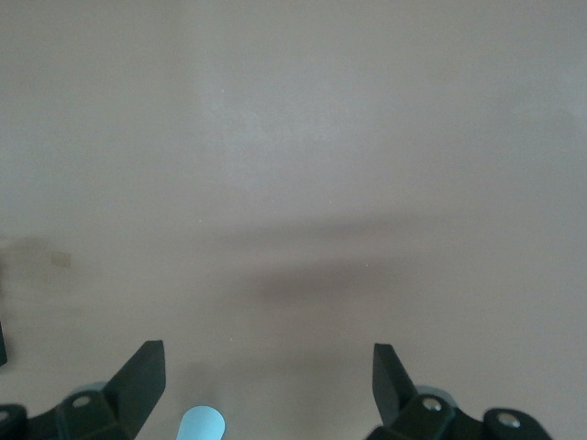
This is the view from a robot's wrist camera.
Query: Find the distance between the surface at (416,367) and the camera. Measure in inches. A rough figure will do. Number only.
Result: 24
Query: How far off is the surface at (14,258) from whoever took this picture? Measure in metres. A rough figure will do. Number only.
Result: 0.57
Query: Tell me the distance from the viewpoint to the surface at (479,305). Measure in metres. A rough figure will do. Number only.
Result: 0.58
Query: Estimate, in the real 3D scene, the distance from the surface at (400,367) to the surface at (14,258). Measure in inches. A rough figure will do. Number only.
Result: 26
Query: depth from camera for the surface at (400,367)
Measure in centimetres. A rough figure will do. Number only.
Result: 12
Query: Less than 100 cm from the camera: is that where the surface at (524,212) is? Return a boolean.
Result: True
